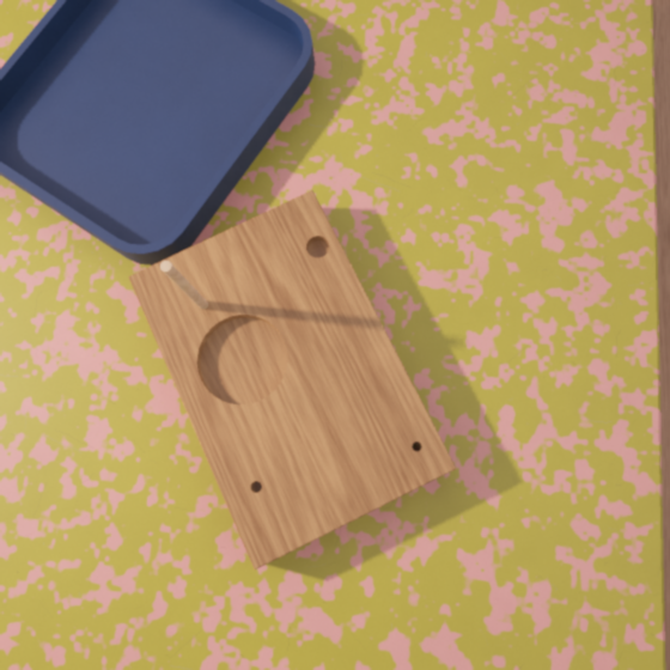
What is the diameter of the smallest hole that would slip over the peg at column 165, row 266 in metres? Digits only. 0.005
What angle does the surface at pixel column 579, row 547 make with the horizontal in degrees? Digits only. 0
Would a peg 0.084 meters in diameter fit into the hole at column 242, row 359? No
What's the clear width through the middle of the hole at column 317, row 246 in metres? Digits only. 0.012
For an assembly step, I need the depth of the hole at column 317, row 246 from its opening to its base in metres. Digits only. 0.007
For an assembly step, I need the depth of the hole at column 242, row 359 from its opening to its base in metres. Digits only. 0.007
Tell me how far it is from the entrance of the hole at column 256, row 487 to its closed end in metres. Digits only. 0.008
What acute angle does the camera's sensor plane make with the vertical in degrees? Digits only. 78
